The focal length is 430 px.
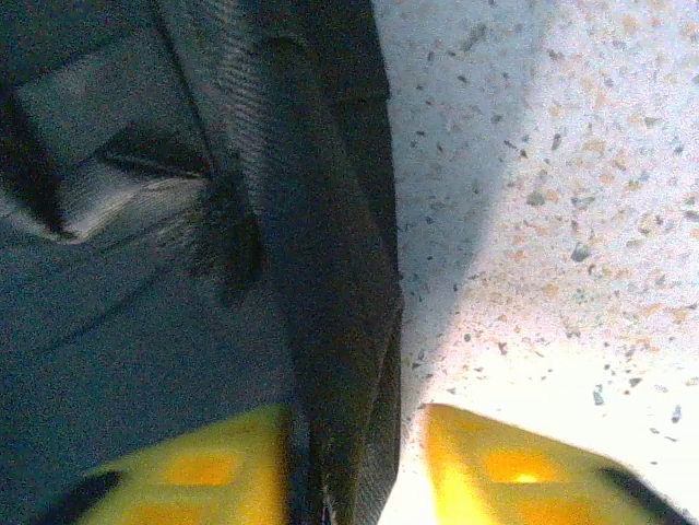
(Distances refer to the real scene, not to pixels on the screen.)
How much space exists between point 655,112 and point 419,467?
0.116m

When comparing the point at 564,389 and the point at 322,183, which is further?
the point at 564,389

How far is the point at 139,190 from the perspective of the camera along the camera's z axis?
13.9cm

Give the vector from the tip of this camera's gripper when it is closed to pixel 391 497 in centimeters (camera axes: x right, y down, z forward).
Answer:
(1.2, 4.2, 4.9)

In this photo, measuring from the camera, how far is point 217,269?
0.146 metres

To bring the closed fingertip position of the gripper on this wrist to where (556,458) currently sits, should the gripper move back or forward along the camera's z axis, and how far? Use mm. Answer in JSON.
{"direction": "back", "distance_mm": 25}

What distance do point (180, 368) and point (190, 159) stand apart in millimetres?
77

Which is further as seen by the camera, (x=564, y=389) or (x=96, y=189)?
(x=96, y=189)

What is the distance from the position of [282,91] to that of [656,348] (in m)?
0.102

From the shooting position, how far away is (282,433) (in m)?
0.088

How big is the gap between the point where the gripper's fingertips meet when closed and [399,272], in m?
0.050

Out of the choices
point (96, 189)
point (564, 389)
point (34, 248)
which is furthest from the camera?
point (34, 248)

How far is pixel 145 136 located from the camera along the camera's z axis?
136mm

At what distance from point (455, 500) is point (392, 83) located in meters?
0.104

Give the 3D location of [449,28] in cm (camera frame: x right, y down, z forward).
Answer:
(2.6, -6.2, 11.1)

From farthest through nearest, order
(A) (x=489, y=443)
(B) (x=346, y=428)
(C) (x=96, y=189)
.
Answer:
(C) (x=96, y=189), (B) (x=346, y=428), (A) (x=489, y=443)

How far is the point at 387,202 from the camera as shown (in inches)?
4.73

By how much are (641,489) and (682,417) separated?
56mm

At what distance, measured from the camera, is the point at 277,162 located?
0.083 m

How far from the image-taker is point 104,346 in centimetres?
16.9

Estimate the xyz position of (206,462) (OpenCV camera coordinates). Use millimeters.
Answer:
(-24, 33, 71)

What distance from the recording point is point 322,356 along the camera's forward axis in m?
0.087

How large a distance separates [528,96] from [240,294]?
0.104 meters

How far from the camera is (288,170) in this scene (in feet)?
0.272

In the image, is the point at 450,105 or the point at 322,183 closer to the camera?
the point at 322,183

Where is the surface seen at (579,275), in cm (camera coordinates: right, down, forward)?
(5.7, 0.2, 10.6)

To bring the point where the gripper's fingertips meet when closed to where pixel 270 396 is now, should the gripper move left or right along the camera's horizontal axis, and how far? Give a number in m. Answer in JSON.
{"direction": "left", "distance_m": 0.029}
